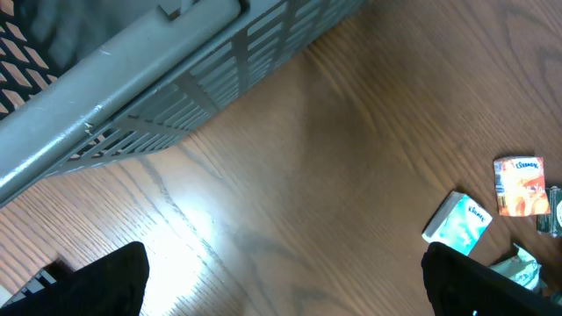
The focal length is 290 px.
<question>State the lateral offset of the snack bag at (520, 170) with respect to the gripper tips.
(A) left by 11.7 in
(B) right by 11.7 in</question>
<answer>(B) right by 11.7 in</answer>
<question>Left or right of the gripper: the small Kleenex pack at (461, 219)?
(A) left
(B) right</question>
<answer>(B) right</answer>
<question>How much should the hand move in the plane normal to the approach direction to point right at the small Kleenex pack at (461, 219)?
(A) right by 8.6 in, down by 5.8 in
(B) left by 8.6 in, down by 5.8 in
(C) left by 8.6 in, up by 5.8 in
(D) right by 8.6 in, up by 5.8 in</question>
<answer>(A) right by 8.6 in, down by 5.8 in</answer>
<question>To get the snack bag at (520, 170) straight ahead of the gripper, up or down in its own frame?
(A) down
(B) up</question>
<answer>(A) down</answer>
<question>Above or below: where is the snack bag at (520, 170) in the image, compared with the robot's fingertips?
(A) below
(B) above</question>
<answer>(B) above</answer>
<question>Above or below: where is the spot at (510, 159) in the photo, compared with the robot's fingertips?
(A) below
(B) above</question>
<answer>(B) above</answer>
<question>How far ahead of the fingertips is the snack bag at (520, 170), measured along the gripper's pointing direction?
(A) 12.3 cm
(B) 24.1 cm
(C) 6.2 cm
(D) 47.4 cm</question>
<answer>(B) 24.1 cm</answer>
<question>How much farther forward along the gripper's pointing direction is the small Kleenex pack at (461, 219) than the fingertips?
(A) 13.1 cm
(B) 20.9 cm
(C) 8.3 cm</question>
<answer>(B) 20.9 cm</answer>
